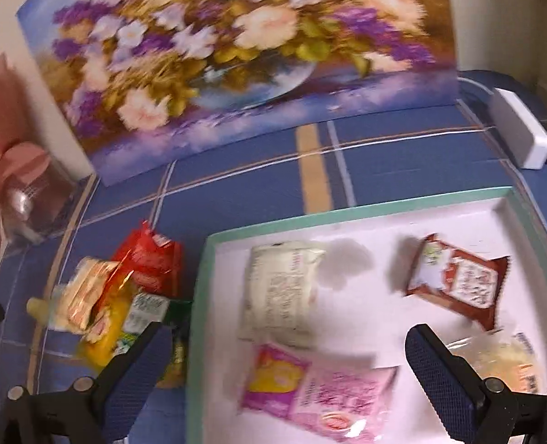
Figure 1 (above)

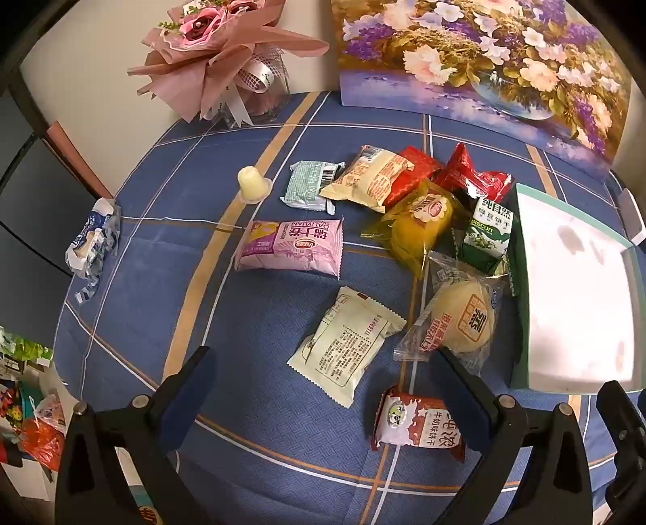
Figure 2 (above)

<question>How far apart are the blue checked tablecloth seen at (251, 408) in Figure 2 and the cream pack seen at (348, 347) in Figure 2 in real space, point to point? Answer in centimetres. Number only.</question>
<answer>10.4</answer>
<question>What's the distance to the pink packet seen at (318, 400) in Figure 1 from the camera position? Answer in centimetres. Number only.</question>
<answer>14.2</answer>
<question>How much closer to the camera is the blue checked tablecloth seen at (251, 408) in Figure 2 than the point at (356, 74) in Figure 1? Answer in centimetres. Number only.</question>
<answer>11.9</answer>
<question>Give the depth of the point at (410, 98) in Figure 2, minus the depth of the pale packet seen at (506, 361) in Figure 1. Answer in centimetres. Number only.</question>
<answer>21.5</answer>
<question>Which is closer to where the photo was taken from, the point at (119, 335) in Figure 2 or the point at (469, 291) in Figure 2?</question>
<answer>point at (469, 291) in Figure 2</answer>
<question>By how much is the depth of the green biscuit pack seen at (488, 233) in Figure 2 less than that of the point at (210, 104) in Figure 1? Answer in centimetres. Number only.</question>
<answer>17.4</answer>
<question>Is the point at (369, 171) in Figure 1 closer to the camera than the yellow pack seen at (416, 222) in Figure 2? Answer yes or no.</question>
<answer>No</answer>
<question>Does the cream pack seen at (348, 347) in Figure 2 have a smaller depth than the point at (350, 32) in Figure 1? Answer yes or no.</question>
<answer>Yes</answer>
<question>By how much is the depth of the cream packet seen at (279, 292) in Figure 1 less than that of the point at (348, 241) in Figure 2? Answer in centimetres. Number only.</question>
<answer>3.7</answer>
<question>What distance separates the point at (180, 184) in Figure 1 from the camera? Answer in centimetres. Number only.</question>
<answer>37.2</answer>
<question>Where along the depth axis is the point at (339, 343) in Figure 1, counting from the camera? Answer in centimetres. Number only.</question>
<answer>19.3</answer>
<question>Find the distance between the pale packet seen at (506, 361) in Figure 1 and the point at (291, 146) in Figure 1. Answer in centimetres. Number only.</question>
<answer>31.9</answer>
